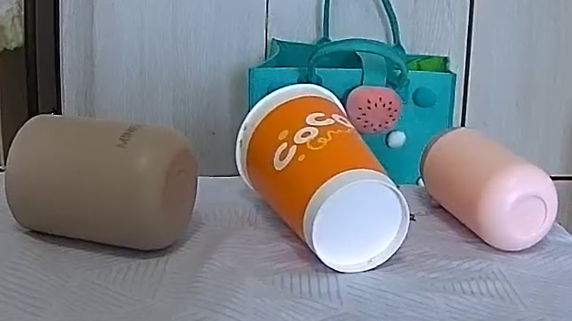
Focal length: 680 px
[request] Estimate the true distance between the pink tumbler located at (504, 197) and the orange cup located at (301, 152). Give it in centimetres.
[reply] ~12.8 centimetres
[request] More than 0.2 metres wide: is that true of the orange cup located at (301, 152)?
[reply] No
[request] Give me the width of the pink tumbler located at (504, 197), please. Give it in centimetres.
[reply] ~5.7 centimetres
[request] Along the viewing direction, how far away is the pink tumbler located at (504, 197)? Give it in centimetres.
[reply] ~41.8 centimetres
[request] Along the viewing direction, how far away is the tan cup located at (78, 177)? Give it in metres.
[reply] ~0.366 metres
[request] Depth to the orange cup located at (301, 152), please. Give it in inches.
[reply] ~16.0 inches
